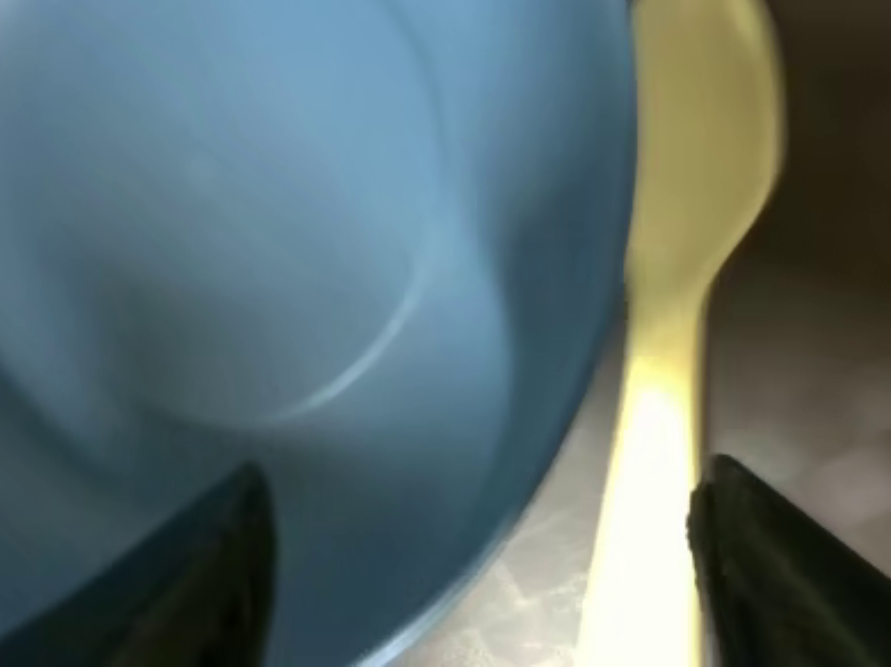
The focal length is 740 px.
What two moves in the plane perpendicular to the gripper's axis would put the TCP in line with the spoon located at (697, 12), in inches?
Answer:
right 1.6 inches, then up 2.2 inches
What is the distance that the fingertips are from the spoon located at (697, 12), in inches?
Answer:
about 3.7 inches
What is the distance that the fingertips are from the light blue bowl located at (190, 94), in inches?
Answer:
about 4.9 inches
